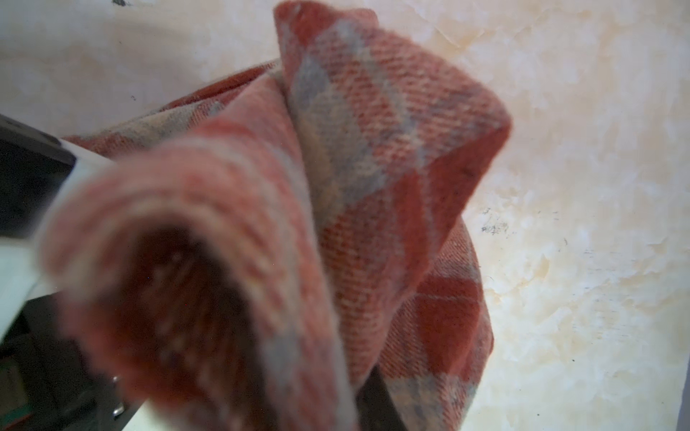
[request] Need depth of point (92, 43) from the camera. A rough figure will do.
[reply] Its depth is about 16 centimetres.
[request] distance from camera to point (591, 122)? A rough figure will do.
[reply] 23 centimetres from the camera.
[request] Does point (520, 17) appear closer to the camera than point (79, 86) in this picture? Reply YES or NO.
[reply] NO
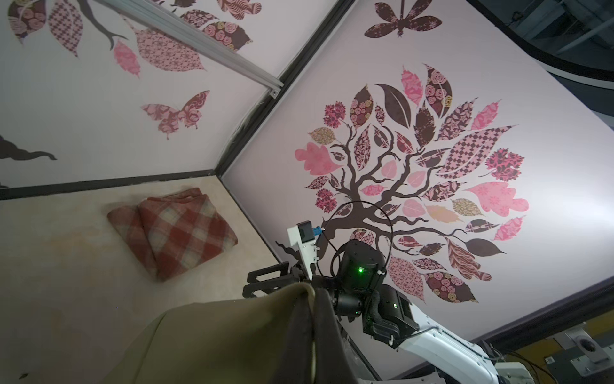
[request] Need depth of point (109, 298) from the camera. A rough figure will do.
[reply] Its depth is about 41 centimetres.
[request] distance from camera to point (232, 211)? A rough figure will do.
[reply] 81 centimetres from the camera.
[request] Does point (220, 125) appear closer to the camera than point (78, 185) in this picture? Reply YES or NO.
[reply] NO
